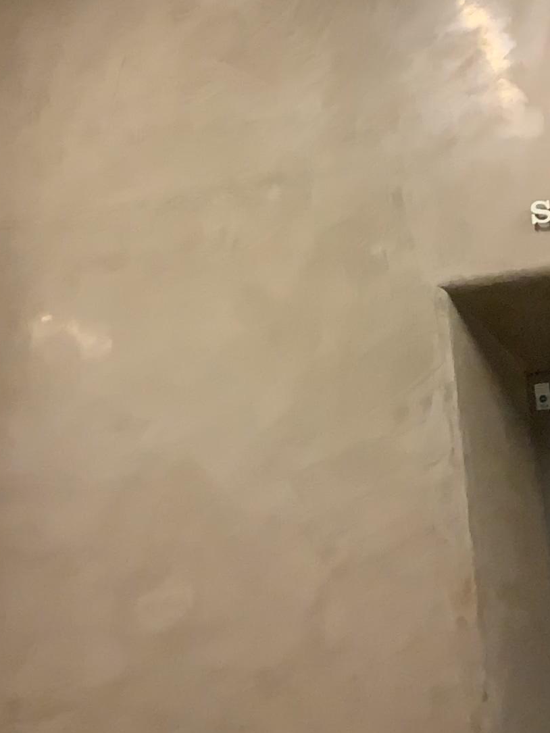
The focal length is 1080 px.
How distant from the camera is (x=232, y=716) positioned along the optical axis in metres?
3.31

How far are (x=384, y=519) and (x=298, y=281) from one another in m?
0.81

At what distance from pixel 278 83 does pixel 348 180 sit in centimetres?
47

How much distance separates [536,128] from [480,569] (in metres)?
1.36

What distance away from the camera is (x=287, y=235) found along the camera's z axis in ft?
11.7

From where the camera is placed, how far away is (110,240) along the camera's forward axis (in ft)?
12.5

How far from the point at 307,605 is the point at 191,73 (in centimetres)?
188

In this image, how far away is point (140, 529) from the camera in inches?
139

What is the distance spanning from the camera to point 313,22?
369 cm

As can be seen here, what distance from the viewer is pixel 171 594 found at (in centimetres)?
346

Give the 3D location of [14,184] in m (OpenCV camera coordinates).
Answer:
(-0.97, -0.67, 3.97)

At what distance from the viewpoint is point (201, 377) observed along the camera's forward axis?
357 cm

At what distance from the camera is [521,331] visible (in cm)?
356

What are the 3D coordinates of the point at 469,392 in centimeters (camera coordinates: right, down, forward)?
(61, 8, 336)

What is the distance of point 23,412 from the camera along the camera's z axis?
3.76 m

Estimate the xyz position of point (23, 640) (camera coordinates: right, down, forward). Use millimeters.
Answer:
(-806, 876, 3587)
